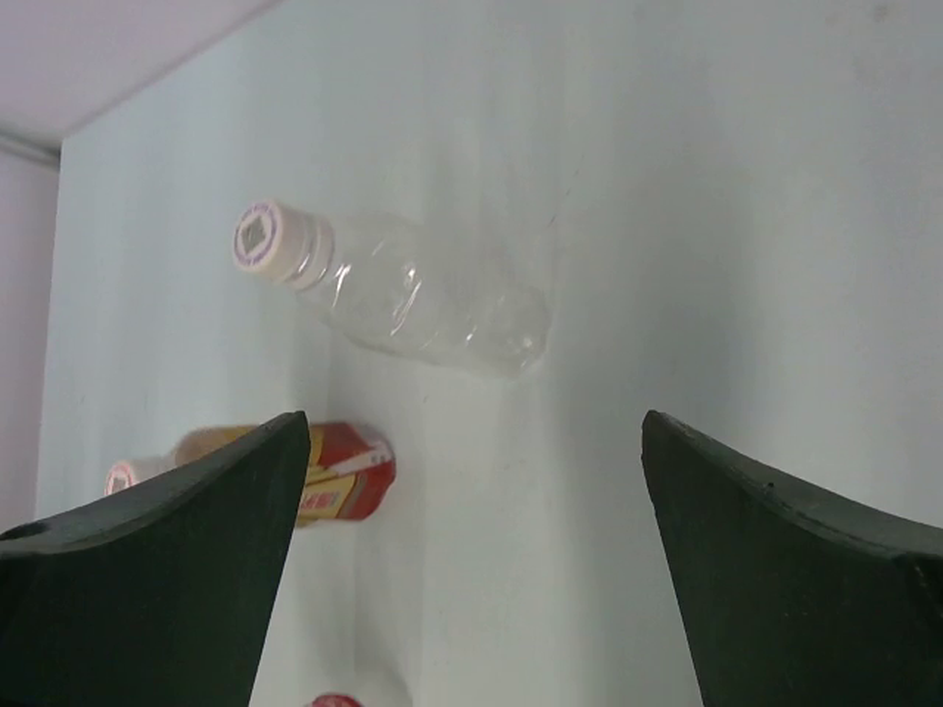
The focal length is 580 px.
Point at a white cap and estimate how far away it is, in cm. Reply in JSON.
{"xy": [283, 243], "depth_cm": 21.1}
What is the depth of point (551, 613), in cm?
35.8
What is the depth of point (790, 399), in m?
0.302
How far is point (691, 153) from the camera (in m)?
0.343
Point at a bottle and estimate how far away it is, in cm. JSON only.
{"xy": [377, 287], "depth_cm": 28.2}
